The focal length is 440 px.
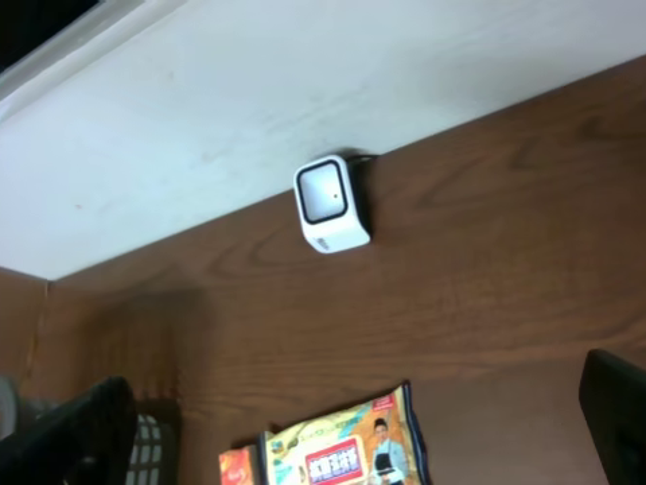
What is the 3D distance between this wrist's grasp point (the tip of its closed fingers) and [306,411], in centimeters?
55.0

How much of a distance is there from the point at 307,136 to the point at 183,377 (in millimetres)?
445

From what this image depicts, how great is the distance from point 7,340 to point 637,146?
119.8 centimetres

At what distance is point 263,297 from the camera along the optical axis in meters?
0.718

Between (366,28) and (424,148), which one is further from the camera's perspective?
(424,148)

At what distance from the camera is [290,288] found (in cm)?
69.6

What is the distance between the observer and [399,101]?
58.7cm

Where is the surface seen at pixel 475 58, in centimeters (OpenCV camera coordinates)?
(18.8, -22.5, 52.4)

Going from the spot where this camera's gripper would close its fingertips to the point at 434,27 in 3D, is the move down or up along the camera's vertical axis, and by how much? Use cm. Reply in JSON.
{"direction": "up", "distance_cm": 27.6}

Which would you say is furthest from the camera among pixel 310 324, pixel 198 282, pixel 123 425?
pixel 198 282

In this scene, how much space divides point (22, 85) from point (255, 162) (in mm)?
305

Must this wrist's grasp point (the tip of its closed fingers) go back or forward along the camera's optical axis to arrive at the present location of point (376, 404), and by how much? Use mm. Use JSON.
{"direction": "forward", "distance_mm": 444}

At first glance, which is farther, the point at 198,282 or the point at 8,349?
the point at 8,349

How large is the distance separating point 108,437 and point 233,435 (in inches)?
24.64

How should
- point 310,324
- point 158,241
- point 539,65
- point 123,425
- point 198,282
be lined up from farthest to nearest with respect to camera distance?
point 158,241 > point 198,282 > point 310,324 > point 539,65 > point 123,425

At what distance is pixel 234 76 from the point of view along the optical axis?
1.766ft

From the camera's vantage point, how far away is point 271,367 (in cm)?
66.2

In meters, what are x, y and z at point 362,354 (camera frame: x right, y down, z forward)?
(0.055, 0.153, 0.595)

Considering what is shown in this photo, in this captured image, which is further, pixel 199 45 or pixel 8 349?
pixel 8 349

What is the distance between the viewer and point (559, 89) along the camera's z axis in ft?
1.930

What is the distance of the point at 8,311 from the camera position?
976 mm

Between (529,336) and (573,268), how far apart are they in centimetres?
9.6

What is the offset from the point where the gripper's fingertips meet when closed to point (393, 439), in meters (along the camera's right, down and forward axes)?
(0.078, 0.196, 0.411)

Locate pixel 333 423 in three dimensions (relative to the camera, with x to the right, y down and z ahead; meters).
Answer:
(0.013, 0.229, 0.553)

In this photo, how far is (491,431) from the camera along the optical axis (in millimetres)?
485

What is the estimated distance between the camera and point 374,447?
50.6cm

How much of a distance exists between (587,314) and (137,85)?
0.598 metres
